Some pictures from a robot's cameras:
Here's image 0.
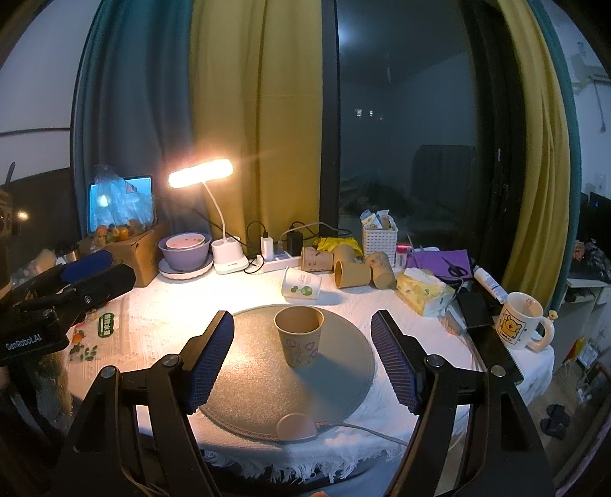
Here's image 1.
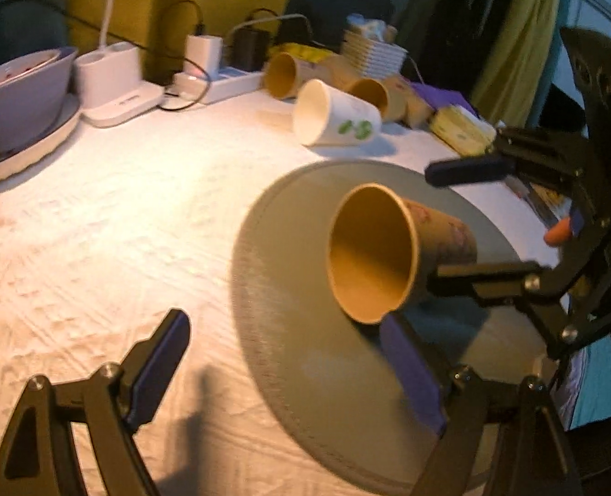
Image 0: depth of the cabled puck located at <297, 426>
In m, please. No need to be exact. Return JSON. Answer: {"estimate_m": 0.24}
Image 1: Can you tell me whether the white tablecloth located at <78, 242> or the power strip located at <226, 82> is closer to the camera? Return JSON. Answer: {"estimate": "white tablecloth"}
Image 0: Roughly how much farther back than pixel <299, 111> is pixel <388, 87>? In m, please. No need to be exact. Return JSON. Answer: {"estimate_m": 0.12}
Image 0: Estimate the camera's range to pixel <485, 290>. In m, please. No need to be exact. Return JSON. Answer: {"estimate_m": 0.45}
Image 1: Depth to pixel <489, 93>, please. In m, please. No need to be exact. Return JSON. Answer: {"estimate_m": 0.84}
